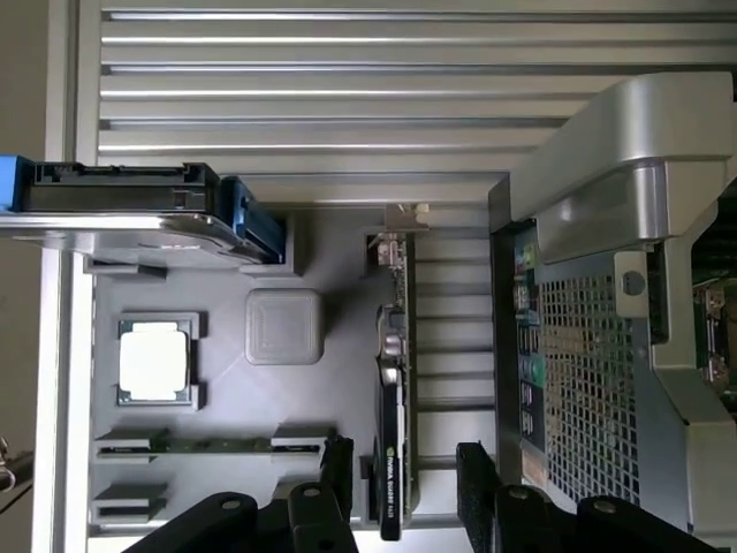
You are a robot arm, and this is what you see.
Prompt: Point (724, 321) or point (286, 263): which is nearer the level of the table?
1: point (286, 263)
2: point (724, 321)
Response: 2

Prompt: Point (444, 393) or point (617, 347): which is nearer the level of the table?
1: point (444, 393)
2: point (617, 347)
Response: 1

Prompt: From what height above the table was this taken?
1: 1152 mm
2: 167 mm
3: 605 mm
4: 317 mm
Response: 4

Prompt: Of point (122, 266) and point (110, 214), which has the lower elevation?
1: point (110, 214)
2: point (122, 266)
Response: 2

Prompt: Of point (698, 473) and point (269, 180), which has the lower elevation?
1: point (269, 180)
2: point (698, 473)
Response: 1

